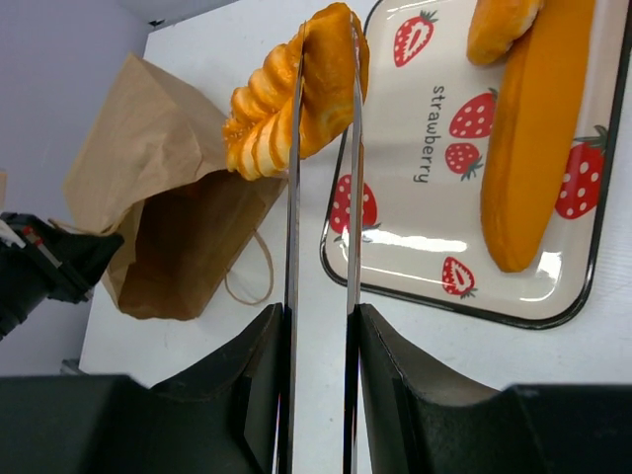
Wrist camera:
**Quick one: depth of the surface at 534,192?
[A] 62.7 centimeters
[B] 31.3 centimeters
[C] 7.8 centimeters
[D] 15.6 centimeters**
[B] 31.3 centimeters

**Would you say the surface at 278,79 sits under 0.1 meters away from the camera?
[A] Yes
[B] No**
[B] No

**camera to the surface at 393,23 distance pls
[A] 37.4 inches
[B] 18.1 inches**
[B] 18.1 inches

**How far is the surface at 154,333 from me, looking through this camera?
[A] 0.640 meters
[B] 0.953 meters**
[A] 0.640 meters

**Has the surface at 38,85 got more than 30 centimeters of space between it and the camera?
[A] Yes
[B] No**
[A] Yes

